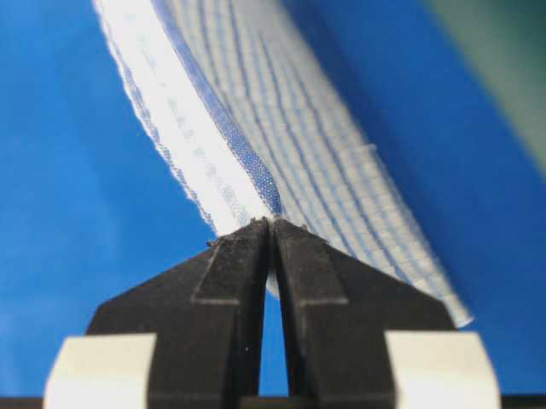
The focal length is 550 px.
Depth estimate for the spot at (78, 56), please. 18.0 in
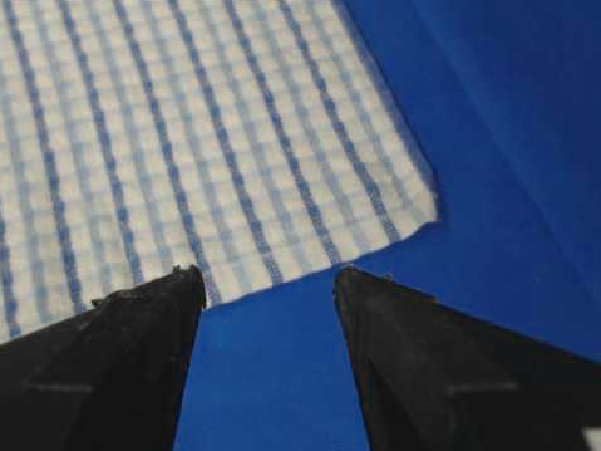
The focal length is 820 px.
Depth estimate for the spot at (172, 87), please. 15.6 in
